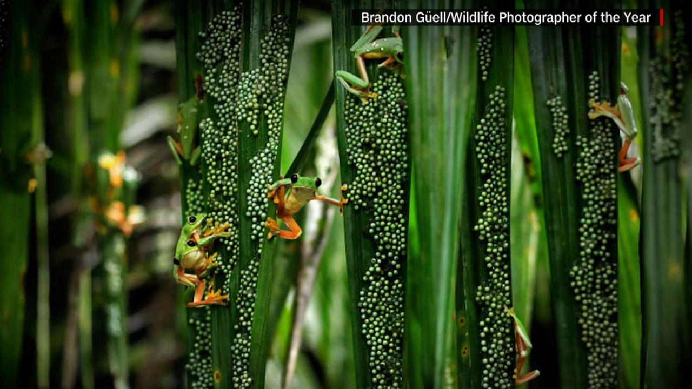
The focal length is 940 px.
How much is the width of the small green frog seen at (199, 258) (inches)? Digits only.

0.9

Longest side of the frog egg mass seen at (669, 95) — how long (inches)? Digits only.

3.1

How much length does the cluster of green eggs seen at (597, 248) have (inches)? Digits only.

6.6

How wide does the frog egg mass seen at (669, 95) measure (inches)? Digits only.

0.7

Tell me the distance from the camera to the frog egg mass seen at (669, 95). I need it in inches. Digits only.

19.3

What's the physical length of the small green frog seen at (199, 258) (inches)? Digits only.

2.0

